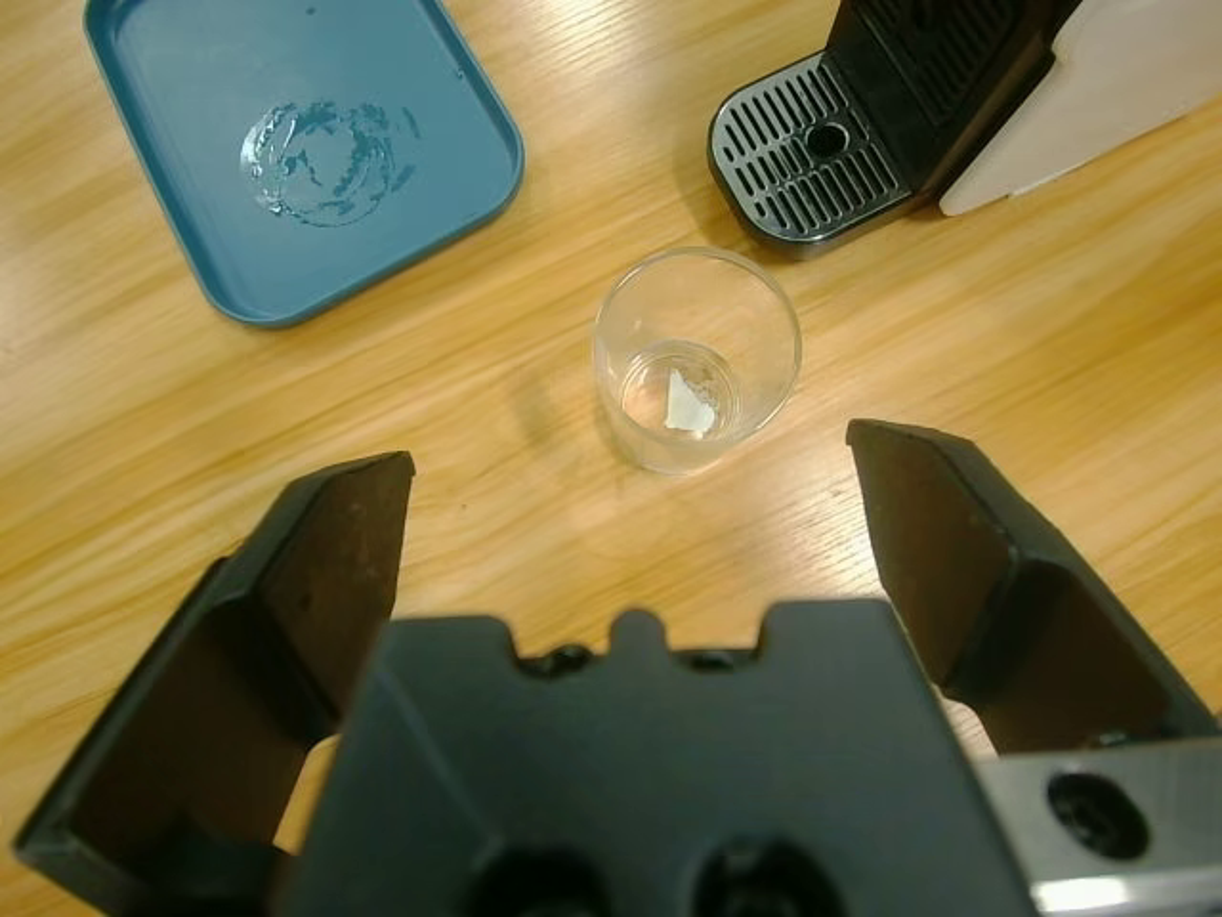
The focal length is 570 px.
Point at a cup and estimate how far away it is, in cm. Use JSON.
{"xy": [680, 411], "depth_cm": 27.2}
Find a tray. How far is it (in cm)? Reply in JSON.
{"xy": [319, 142], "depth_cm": 28.6}
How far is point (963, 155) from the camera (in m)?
0.239
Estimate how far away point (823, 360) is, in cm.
27.8
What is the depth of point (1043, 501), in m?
0.271
